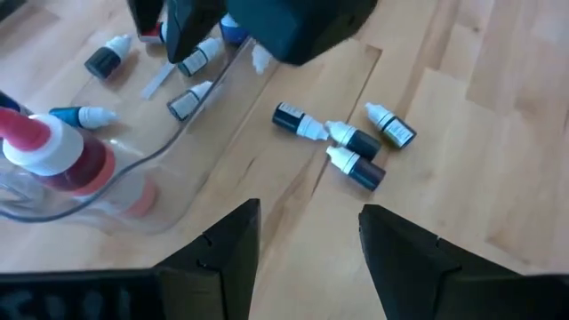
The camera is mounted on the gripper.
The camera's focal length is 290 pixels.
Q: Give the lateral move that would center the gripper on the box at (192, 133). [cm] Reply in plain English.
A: Compared with the fingertips, the box at (192, 133) sits off to the side by 9.1 centimeters to the left.
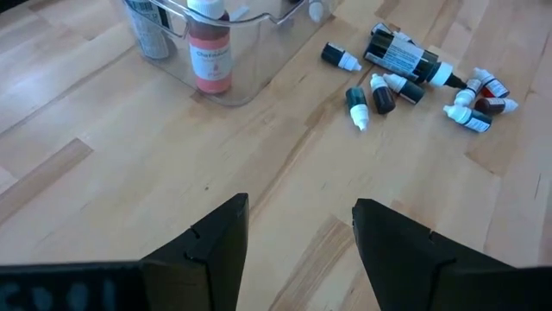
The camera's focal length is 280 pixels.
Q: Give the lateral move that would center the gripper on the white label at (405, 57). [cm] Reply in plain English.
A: Compared with the fingertips, the white label at (405, 57) sits off to the side by 13.0 centimeters to the right.
